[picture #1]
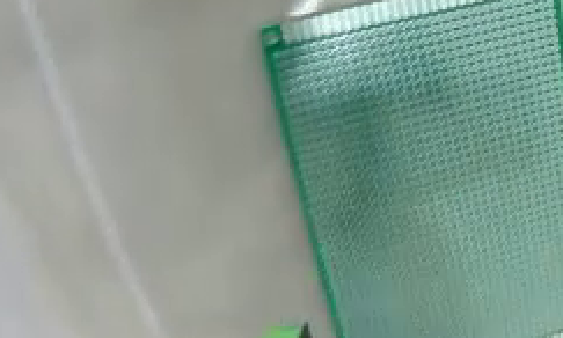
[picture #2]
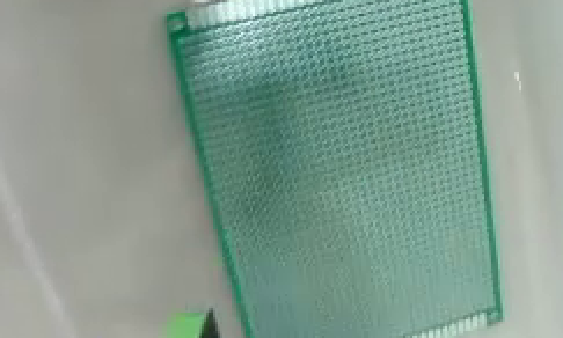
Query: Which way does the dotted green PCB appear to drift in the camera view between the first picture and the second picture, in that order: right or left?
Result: left
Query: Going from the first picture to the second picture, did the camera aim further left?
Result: no
